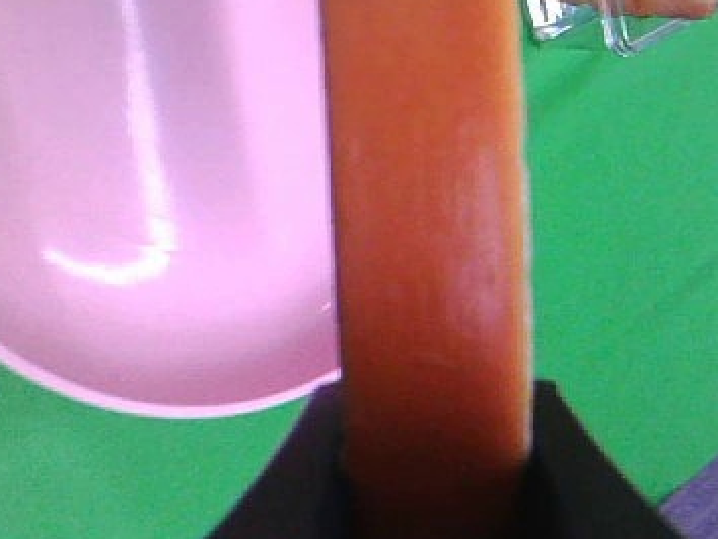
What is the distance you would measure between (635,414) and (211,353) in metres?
0.24

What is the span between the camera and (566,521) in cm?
8.8

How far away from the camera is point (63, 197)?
0.28 m

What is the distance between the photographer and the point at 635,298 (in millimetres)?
452

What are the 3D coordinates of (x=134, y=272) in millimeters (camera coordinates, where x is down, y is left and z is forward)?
(1, 64, 294)

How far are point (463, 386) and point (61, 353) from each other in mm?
196

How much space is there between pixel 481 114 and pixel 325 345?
0.23 m

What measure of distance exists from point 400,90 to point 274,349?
23.2 centimetres

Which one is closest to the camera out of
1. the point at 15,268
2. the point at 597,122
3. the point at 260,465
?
the point at 15,268

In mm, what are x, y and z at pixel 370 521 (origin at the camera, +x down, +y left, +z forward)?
(23, -1, 96)

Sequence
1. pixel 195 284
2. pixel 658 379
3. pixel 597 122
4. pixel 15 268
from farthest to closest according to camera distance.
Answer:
pixel 658 379
pixel 597 122
pixel 195 284
pixel 15 268

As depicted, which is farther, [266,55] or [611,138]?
[611,138]

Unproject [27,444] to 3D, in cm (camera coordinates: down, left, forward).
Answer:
(4.7, 9.0, 28.7)

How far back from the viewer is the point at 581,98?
1.370ft

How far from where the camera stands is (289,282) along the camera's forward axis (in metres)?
0.33

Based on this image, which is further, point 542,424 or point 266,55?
point 266,55

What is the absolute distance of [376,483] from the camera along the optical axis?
95mm

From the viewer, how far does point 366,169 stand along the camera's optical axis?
87 mm

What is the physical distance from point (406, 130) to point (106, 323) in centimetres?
21.3

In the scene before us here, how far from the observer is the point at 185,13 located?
0.30 meters

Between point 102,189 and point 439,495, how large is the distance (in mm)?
212

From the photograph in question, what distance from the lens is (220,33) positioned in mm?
306

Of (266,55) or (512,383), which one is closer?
(512,383)
